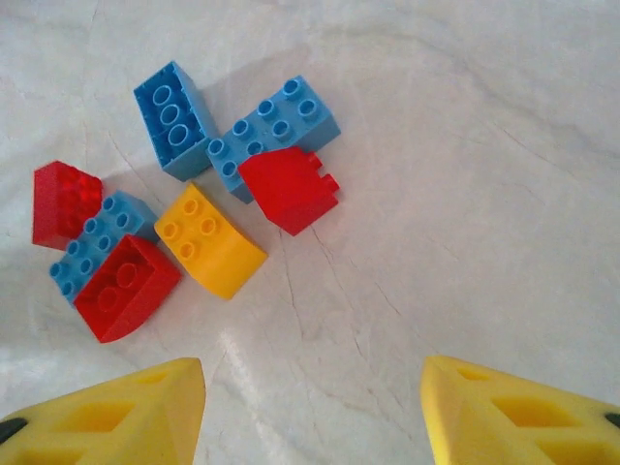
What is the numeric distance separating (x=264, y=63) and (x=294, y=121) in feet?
0.21

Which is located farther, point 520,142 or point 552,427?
point 520,142

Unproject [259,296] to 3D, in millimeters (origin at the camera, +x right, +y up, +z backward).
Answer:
(-23, -32, -191)

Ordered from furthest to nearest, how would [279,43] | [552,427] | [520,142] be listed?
1. [279,43]
2. [520,142]
3. [552,427]

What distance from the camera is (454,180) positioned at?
17.2cm

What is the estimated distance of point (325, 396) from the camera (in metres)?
0.17

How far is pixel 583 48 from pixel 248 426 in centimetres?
22.8

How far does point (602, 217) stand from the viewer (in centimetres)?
14.9

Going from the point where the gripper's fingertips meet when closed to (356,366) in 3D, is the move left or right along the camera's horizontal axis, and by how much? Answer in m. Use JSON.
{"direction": "right", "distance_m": 0.021}

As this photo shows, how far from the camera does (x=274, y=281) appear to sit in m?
0.19

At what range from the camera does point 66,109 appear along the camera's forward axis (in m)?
0.28

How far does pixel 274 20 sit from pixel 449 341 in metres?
0.21

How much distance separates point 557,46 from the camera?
171 mm

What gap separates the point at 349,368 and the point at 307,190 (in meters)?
0.08

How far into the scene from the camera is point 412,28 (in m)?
0.20

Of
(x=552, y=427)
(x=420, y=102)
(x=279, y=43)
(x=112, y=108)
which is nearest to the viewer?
(x=552, y=427)

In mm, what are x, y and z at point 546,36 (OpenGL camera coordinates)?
(112, 91, -174)

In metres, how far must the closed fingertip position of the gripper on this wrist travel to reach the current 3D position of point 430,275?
0.09

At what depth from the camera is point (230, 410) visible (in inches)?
7.12

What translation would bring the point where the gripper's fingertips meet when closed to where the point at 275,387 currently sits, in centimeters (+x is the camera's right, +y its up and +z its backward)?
(-1.5, -3.7, -8.3)

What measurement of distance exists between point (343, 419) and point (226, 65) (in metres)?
0.21

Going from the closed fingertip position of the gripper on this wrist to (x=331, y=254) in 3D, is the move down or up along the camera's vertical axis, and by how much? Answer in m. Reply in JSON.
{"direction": "up", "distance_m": 0.025}

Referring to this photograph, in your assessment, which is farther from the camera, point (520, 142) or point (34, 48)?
point (34, 48)

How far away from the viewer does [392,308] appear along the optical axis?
0.549 feet

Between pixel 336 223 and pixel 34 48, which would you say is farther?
pixel 34 48

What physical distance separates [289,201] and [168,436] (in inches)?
4.28

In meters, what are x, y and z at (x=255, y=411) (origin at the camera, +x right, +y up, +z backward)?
(-0.023, -0.083, -0.177)
